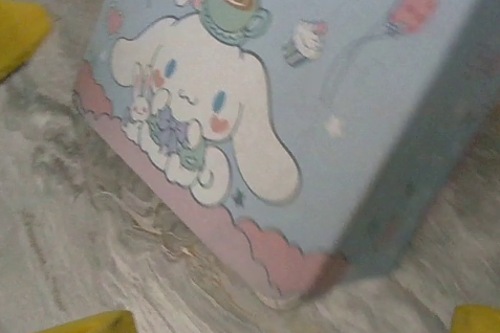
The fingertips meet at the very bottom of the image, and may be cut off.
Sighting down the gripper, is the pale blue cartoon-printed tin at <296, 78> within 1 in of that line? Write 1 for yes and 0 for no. 0
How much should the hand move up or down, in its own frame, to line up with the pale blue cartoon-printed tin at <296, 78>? 4.4 cm up
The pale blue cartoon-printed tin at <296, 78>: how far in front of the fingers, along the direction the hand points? 5.9 cm
